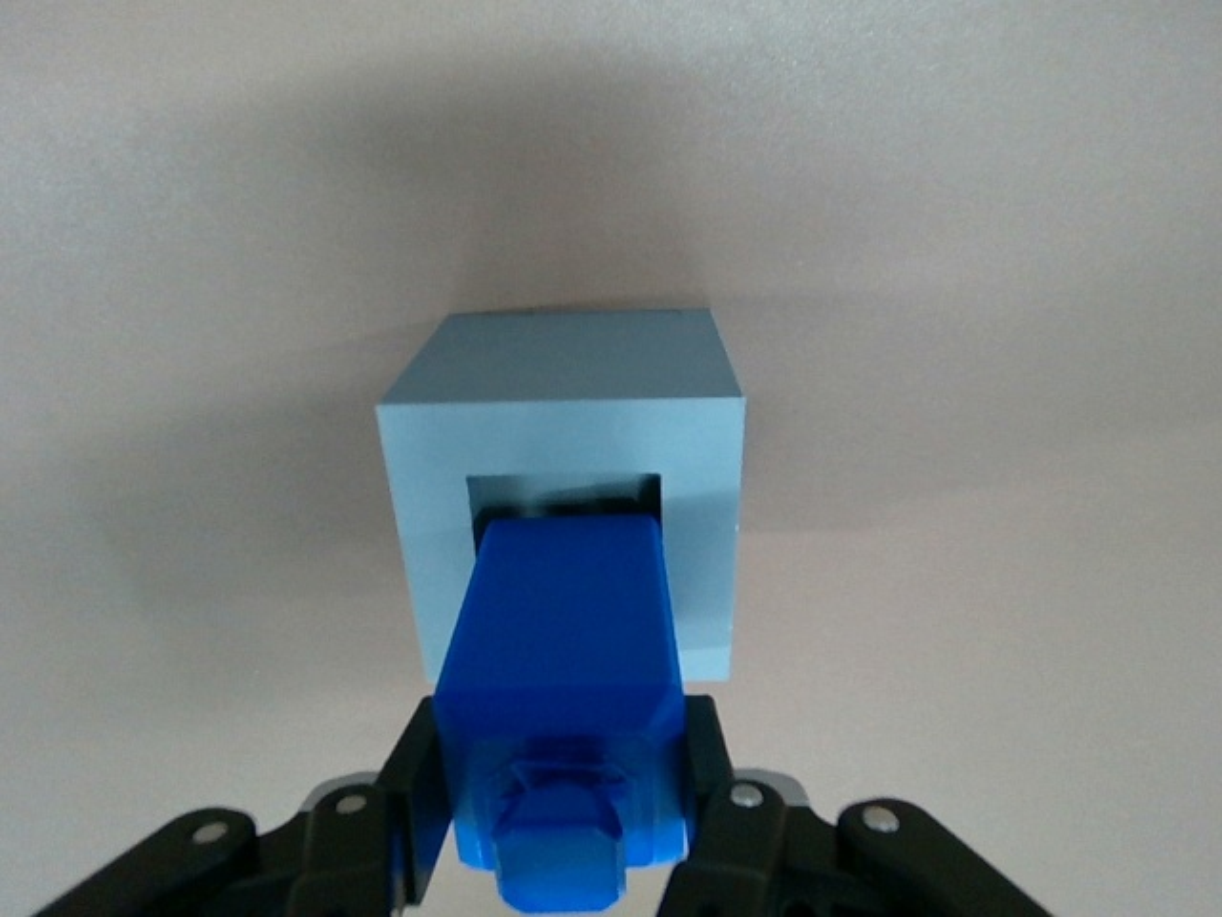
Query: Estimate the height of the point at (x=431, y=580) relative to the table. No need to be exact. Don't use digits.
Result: eight centimetres
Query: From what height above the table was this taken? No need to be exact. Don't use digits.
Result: twenty-four centimetres
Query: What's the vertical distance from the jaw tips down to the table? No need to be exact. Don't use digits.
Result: thirteen centimetres
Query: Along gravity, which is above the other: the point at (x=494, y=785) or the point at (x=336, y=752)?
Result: the point at (x=494, y=785)
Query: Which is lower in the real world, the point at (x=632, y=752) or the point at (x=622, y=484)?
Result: the point at (x=622, y=484)
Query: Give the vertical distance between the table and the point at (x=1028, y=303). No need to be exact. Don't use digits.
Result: zero centimetres
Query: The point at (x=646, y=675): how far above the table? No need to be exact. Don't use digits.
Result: fourteen centimetres
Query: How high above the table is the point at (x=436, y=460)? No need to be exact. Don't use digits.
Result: eight centimetres
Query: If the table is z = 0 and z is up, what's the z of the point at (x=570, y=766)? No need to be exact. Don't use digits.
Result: fifteen centimetres
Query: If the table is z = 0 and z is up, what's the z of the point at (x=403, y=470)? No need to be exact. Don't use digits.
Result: eight centimetres
